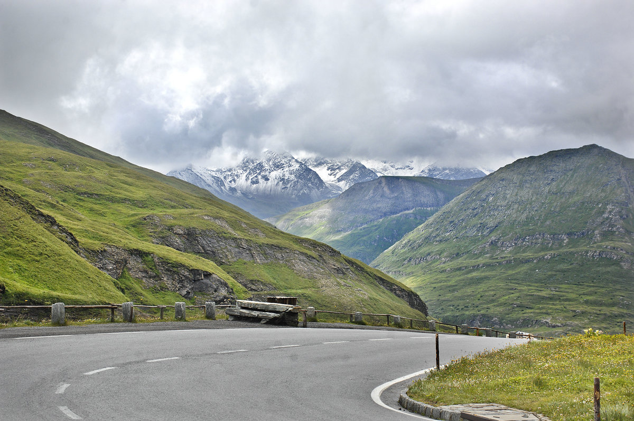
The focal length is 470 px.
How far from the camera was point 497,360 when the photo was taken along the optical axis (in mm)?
18609

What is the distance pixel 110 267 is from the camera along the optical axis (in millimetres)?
68750

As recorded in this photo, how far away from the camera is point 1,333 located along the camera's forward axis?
21734mm

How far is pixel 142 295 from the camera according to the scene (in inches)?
2667

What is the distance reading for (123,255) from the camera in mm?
74938

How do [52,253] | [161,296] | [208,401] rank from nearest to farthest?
[208,401] < [52,253] < [161,296]

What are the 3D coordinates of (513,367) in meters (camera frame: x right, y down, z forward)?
(6.80, 5.44, 16.39)

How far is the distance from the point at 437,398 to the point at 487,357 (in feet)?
26.6

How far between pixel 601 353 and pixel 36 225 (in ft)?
175

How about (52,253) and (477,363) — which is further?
(52,253)

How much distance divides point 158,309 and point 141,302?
354 cm

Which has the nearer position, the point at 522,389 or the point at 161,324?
the point at 522,389

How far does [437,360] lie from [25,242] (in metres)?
43.8

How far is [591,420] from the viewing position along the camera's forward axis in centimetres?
932

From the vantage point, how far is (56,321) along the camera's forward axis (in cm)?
2697

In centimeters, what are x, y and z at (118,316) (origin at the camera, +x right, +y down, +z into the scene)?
(-1627, 868, 3869)

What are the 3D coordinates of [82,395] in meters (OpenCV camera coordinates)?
(-5.41, 4.28, 10.93)

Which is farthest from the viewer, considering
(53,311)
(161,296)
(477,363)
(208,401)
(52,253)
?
(161,296)

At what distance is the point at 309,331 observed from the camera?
3206 centimetres

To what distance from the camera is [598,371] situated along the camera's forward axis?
14289 mm

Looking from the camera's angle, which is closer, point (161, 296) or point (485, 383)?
point (485, 383)

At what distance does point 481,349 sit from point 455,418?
19365 mm

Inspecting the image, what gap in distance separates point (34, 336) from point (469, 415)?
63.4 ft
